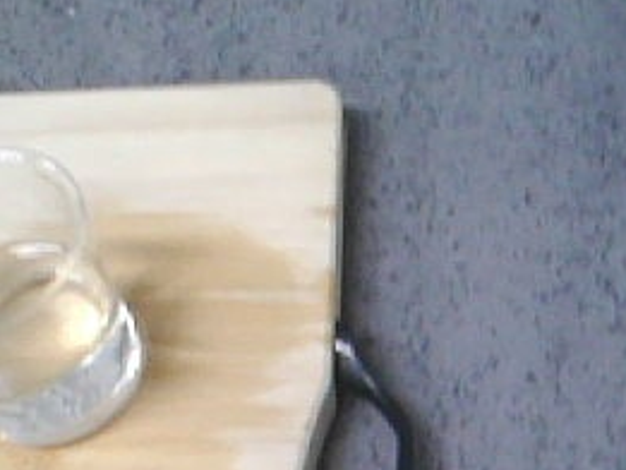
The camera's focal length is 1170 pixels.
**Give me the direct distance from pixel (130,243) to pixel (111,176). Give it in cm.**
about 2.6 cm

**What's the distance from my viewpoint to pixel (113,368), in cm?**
about 28.6 cm

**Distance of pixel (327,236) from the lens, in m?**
about 0.317 m

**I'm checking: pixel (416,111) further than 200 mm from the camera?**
yes

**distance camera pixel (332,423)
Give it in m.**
about 0.299 m

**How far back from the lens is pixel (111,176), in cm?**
about 34.0 cm

